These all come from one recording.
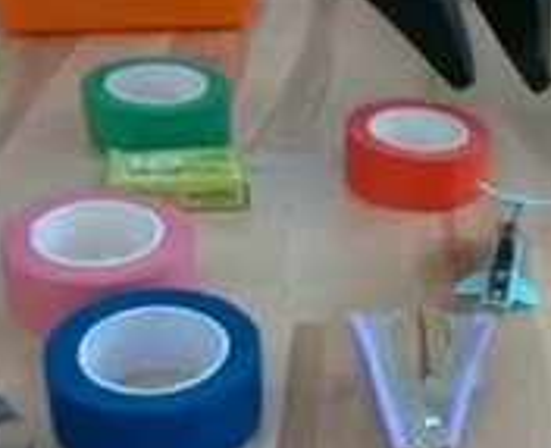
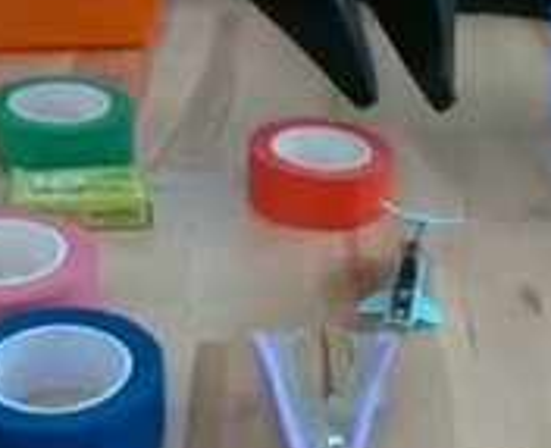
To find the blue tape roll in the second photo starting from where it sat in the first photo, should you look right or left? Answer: left
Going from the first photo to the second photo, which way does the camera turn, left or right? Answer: right
